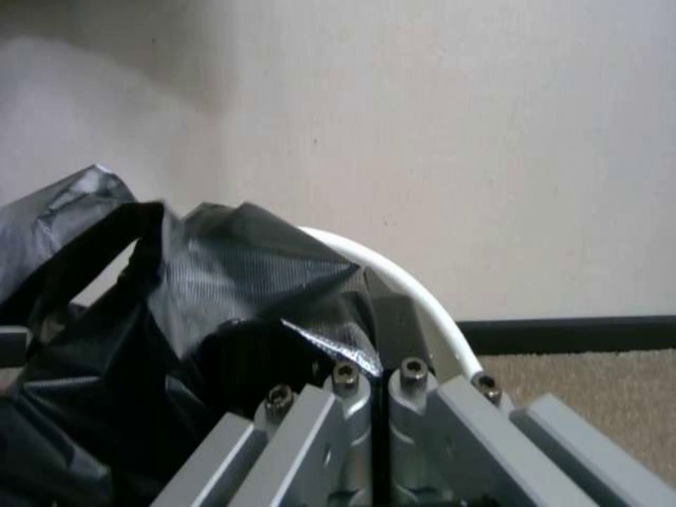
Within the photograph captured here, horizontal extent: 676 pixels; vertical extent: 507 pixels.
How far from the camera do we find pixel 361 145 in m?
0.409

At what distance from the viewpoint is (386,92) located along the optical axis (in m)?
0.382

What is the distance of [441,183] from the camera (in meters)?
0.443

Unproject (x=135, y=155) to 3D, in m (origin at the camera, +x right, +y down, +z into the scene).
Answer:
(-0.231, -0.087, 0.389)

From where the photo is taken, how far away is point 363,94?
0.381 meters

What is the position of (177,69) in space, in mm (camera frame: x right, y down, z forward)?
(-166, -145, 352)

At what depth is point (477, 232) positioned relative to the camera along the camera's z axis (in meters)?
0.485

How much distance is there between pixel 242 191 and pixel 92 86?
16.9 cm

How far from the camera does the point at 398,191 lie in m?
0.444

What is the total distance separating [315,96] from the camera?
0.378 m

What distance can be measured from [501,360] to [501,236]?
16.8cm

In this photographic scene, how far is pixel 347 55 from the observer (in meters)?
0.360

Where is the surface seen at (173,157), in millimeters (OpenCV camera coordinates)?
(-189, -86, 394)

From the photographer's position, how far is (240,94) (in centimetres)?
36.9

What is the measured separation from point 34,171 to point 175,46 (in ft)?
0.670

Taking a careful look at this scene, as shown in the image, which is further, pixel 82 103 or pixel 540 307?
pixel 540 307

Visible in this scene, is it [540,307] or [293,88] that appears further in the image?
[540,307]

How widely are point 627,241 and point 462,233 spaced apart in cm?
26.5

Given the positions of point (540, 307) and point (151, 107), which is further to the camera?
point (540, 307)

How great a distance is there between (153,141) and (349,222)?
0.242 metres

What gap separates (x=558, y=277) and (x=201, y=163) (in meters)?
0.538
